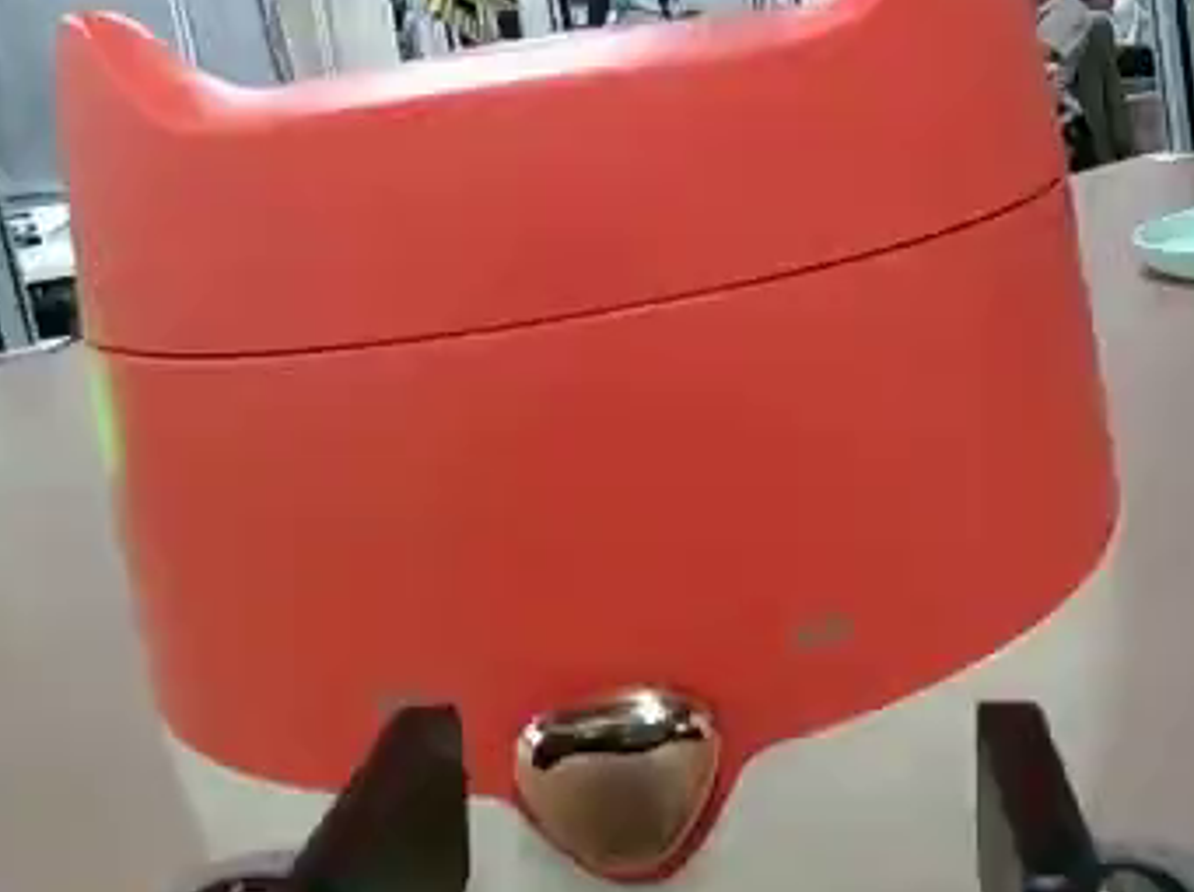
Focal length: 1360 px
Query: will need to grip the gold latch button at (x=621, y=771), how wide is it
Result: 0.027 meters
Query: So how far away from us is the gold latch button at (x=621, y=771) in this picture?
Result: 0.175 meters
